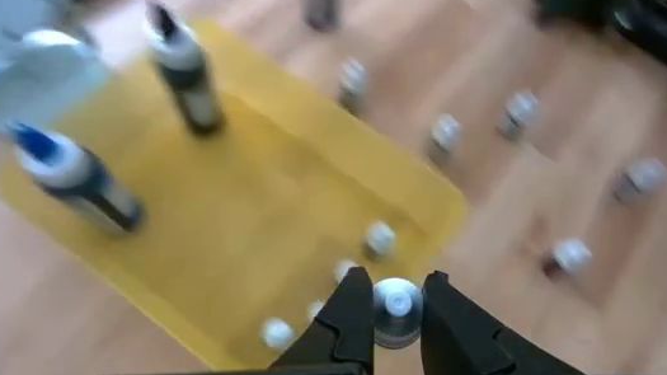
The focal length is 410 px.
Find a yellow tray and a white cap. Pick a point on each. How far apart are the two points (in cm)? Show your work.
Yellow tray: at (264, 196), depth ≈ 34.0 cm
White cap: at (569, 252), depth ≈ 31.6 cm
Offset in the image plane ≈ 24.5 cm
Depth offset = 34.0 - 31.6 = 2.4 cm
Total distance = √(offset in the image plane² + depth offset²) = √(24.5² + 2.4²) = 24.6 cm
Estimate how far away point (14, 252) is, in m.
0.30
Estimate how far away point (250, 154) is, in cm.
35.1
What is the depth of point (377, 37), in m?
0.41
